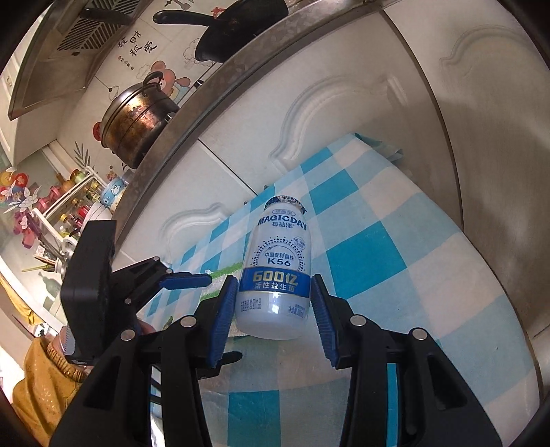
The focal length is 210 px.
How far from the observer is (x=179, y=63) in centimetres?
60.1

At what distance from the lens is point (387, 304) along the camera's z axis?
0.388ft

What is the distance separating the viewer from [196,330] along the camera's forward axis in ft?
0.237

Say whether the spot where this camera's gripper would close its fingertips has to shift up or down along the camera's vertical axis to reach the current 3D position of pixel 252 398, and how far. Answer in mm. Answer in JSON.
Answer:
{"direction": "down", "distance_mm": 100}

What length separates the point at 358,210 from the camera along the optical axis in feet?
0.635

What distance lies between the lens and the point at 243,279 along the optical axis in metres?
0.111

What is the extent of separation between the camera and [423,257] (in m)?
0.119

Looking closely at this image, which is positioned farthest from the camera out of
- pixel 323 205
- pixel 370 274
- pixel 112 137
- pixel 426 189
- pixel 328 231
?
pixel 112 137

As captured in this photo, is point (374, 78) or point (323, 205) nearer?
point (323, 205)

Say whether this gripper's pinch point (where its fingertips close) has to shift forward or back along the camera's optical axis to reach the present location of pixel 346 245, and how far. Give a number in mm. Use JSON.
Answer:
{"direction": "forward", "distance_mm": 48}

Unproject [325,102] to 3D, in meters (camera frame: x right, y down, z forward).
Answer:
(0.081, -0.206, 0.300)

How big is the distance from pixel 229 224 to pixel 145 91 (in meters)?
0.485

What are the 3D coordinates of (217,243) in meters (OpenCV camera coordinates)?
(-0.106, 0.029, 0.373)

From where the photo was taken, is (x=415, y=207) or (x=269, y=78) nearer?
(x=415, y=207)

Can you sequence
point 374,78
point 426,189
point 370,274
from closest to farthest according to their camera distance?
point 370,274
point 374,78
point 426,189

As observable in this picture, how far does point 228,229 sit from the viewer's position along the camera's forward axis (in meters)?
0.383

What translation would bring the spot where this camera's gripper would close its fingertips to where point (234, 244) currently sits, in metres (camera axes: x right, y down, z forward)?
(-0.067, -0.011, 0.198)

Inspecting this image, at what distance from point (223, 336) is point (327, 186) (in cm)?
21.8

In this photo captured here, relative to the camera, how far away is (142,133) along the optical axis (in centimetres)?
45.9

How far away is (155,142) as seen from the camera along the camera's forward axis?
0.994 ft

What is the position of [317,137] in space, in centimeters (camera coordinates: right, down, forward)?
(7.0, -15.5, 33.7)

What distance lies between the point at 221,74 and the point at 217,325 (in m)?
0.322

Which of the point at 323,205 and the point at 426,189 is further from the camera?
the point at 426,189

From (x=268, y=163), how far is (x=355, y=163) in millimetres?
171

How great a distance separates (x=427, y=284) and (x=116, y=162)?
4.083 ft

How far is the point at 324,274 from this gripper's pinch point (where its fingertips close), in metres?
0.058

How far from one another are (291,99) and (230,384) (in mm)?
384
